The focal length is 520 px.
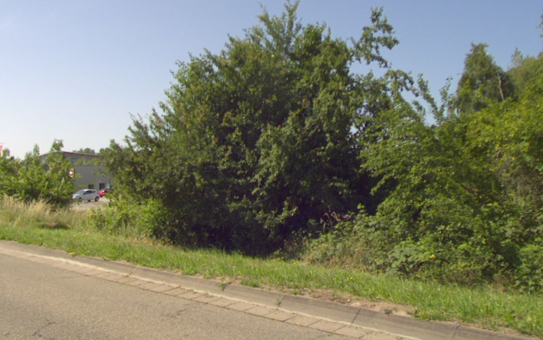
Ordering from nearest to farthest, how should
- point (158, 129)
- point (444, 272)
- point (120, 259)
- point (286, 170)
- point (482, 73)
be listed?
point (444, 272)
point (120, 259)
point (286, 170)
point (158, 129)
point (482, 73)

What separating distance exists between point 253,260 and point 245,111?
3.34 meters

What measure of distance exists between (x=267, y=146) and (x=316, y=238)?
2.21m

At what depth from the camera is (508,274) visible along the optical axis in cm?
816

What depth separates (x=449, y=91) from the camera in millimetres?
9011

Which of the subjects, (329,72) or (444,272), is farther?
(329,72)

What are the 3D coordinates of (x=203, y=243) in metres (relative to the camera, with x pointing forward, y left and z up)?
(13.12, 1.75, -1.83)

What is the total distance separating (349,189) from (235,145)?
270 centimetres

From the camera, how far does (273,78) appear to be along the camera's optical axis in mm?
12144

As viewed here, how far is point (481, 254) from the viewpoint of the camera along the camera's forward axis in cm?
847

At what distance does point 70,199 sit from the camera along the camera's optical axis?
26259 millimetres

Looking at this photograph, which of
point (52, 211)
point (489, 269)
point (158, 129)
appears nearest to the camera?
point (489, 269)

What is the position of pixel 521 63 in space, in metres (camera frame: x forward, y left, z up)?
(60.24, -27.66, 11.51)

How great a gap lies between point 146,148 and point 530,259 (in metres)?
7.81

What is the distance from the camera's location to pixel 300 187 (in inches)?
454

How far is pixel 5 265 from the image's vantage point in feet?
32.6

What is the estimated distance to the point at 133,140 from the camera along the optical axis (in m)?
11.6

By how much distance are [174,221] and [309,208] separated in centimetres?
380

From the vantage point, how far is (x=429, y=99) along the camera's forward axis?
9.05 metres

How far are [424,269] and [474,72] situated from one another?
5065 centimetres

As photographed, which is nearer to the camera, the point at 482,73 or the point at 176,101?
the point at 176,101

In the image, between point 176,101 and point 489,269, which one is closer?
point 489,269

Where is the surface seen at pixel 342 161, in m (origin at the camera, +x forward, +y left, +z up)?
(11.89, -1.58, 0.18)
